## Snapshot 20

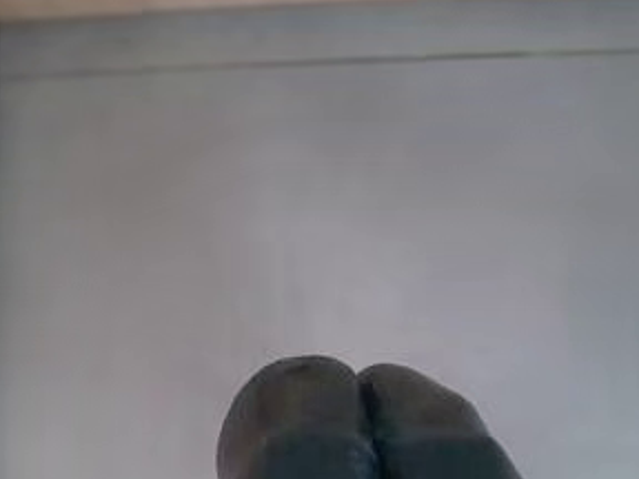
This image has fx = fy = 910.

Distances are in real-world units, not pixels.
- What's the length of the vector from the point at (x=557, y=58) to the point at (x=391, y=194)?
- 14.6 cm
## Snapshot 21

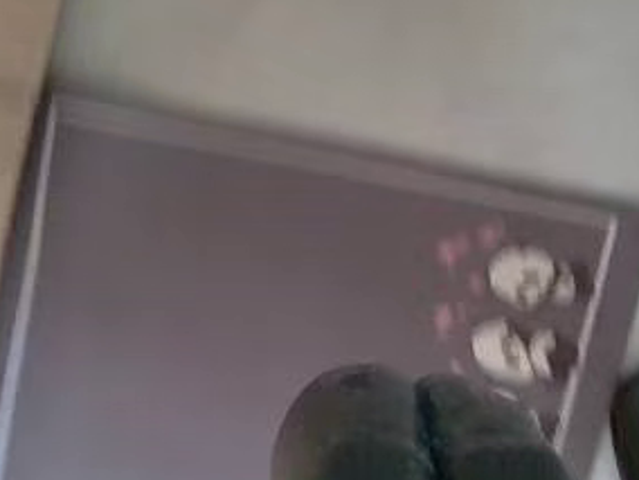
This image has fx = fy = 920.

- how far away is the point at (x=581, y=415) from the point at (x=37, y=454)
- 39.5 cm
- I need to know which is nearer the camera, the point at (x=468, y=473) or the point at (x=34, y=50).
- The point at (x=468, y=473)
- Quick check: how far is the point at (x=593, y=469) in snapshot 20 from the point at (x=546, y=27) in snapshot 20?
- 30.6 cm
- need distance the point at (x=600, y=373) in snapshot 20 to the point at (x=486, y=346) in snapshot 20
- 7.9 cm
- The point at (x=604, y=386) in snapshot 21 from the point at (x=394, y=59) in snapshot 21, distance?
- 26.0 cm
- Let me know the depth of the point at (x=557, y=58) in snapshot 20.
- 64.3 cm
